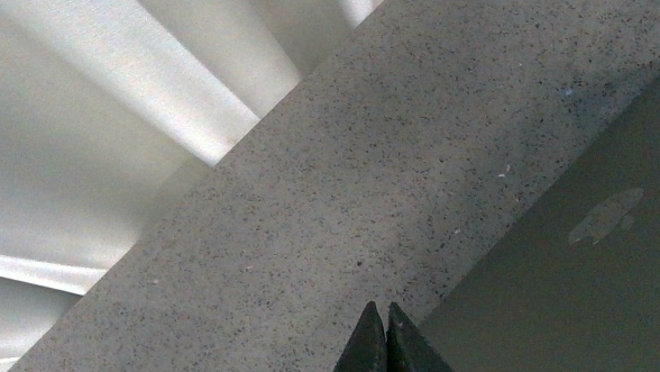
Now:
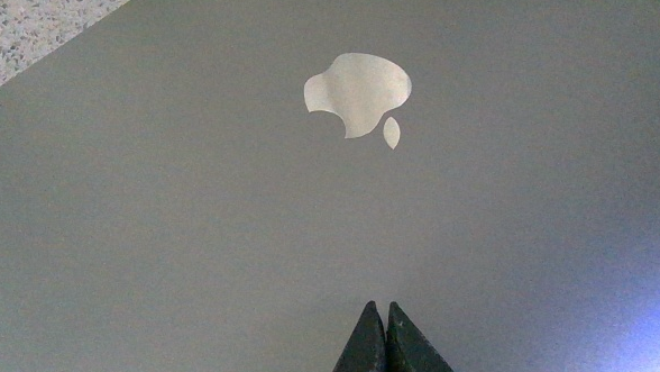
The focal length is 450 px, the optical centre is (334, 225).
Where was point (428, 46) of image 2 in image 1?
out of view
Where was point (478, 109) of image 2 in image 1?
out of view
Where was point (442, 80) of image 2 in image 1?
out of view
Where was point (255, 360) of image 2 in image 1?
out of view
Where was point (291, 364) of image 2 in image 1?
out of view
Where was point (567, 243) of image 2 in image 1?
out of view
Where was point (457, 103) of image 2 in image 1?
out of view
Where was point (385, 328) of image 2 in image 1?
on the gripper
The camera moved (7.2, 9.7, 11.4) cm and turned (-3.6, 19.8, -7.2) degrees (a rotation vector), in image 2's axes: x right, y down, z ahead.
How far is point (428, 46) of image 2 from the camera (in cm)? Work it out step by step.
Match in image 1: out of view, so can't triangulate
Estimated depth: about 14.0 cm
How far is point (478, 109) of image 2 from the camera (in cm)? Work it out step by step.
Match in image 1: out of view, so can't triangulate
Estimated depth: about 12.7 cm
